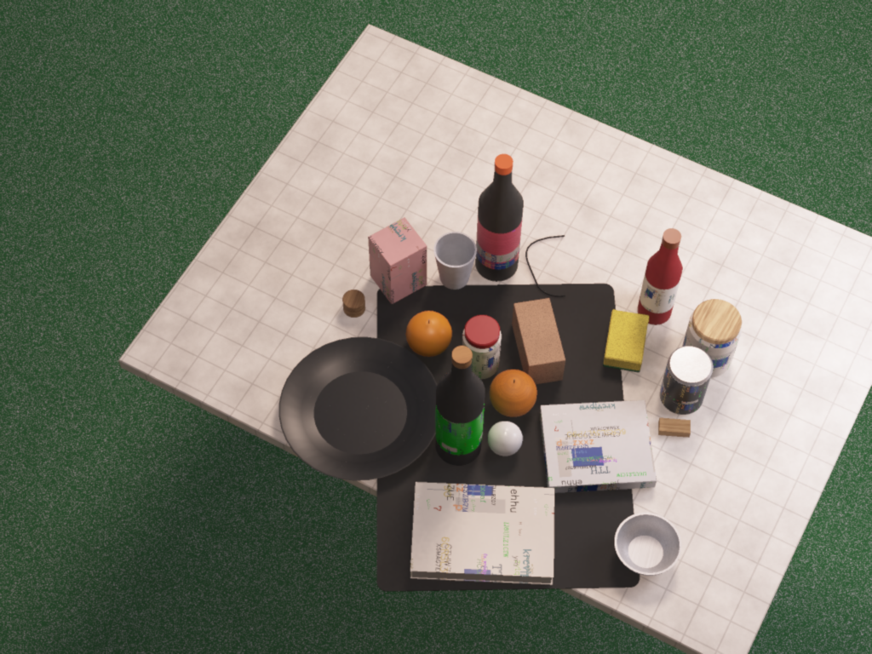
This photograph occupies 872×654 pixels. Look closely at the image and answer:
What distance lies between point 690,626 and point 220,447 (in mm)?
1326

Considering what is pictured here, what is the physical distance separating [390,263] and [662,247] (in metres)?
0.451

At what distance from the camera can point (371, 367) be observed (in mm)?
2680

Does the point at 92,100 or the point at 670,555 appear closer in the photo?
the point at 670,555

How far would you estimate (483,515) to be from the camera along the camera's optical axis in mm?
2516

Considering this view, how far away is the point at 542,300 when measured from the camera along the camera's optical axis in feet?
8.783

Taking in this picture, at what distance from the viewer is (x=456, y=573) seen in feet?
8.112

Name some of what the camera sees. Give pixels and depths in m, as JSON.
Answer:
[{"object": "box", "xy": [398, 260], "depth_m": 2.651}, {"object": "cylinder", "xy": [353, 303], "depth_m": 2.717}]

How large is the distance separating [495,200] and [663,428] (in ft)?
1.534

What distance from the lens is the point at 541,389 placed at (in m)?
2.668

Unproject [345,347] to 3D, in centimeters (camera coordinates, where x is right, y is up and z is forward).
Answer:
(-15.4, -3.4, 268.6)

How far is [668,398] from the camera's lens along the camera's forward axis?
2.620 m

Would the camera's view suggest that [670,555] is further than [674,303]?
No

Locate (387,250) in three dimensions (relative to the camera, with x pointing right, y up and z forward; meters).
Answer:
(-0.082, 0.128, 2.660)

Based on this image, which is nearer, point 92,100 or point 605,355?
point 605,355

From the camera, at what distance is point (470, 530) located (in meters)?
2.503

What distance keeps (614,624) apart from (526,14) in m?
1.648

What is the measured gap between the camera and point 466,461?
101.74 inches
